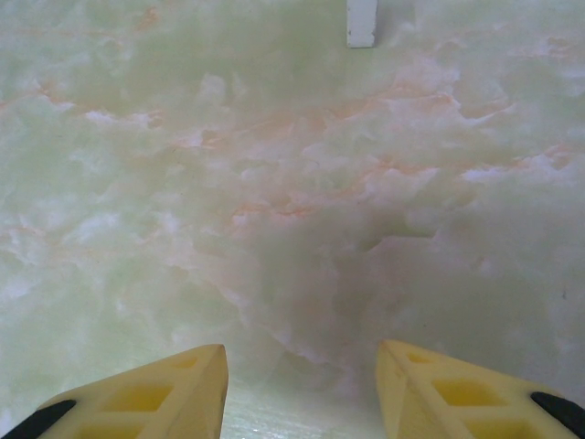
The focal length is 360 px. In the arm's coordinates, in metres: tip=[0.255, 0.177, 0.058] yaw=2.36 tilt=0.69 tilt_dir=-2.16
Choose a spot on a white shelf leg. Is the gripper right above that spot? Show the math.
White shelf leg: pixel (362, 23)
Where the gripper would land: (320, 342)
Offset right in the picture ≈ 0.024 m
Offset up in the picture ≈ 0.125 m
Picture right, in the arm's axes = (cos(yaw), sin(yaw)) = (cos(2.36), sin(2.36)) = (-0.710, 0.704)
Picture up, in the arm's axes = (-sin(yaw), cos(yaw)) = (-0.704, -0.710)
Move = offset right * picture right + offset up * picture up = 0.024 * (-0.710, 0.704) + 0.125 * (-0.704, -0.710) = (-0.105, -0.072) m
New position = tip + move = (0.255, 0.177) + (-0.105, -0.072) = (0.150, 0.105) m
Length of the move = sqrt((-0.105)^2 + (-0.072)^2) = 0.127 m
Lined up (within 0.02 m)? 0.127 >= 0.02, so no
